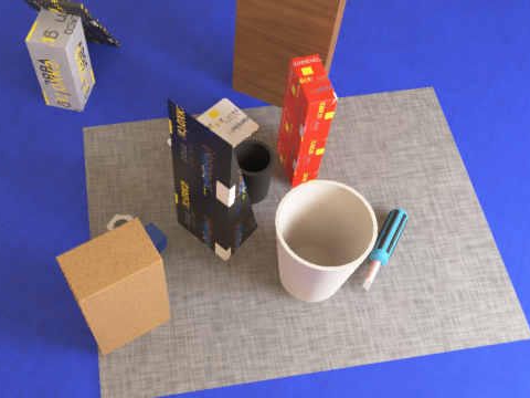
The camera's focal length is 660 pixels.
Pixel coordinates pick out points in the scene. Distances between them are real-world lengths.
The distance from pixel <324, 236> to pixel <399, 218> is 7.9 centimetres.
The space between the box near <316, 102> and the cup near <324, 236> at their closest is 5.2 centimetres.
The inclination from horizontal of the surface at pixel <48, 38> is 1°.
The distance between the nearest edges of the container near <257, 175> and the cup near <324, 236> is 5.1 centimetres.
